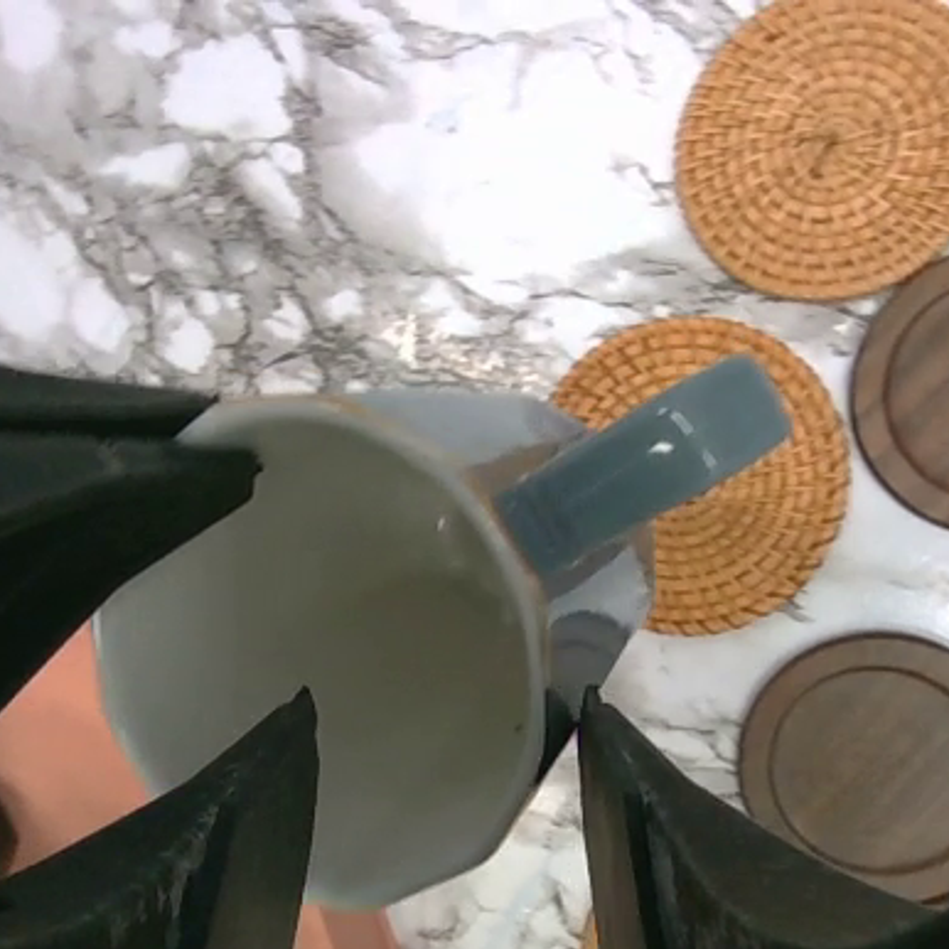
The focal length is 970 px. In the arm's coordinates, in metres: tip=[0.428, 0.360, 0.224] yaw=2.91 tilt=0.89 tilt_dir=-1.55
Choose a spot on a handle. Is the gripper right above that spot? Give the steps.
Handle: pixel (716, 419)
Spot straight below the gripper: (485, 705)
Gap right in the image ~ 0.041 m
Gap up in the image ~ 0.044 m
Image right, in the arm's axes = (cos(yaw), sin(yaw)) = (cos(2.91), sin(2.91)) = (-0.973, 0.230)
Image up, in the arm's axes = (-sin(yaw), cos(yaw)) = (-0.230, -0.973)
Move = gap right * image right + gap up * image up = 0.041 * (-0.973, 0.230) + 0.044 * (-0.230, -0.973) = (-0.050, -0.033) m
New position = tip + move = (0.428, 0.360) + (-0.050, -0.033) = (0.378, 0.327) m
Distance to move = sqrt((-0.050)**2 + (-0.033)**2) = 0.060 m
Lined up (within 0.02 m)? 0.060 >= 0.02, so no
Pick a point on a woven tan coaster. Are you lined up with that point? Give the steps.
Woven tan coaster: pixel (837, 146)
Spot straight below the gripper: (485, 705)
Gap right in the image ~ 0.066 m
Gap up in the image ~ 0.158 m
Image right, in the arm's axes = (cos(yaw), sin(yaw)) = (cos(2.91), sin(2.91)) = (-0.973, 0.230)
Image up, in the arm's axes = (-sin(yaw), cos(yaw)) = (-0.230, -0.973)
Move = gap right * image right + gap up * image up = 0.066 * (-0.973, 0.230) + 0.158 * (-0.230, -0.973) = (-0.101, -0.139) m
New position = tip + move = (0.428, 0.360) + (-0.101, -0.139) = (0.327, 0.221) m
Distance to move = sqrt((-0.101)**2 + (-0.139)**2) = 0.172 m
Lined up (within 0.02 m)? 0.172 >= 0.02, so no
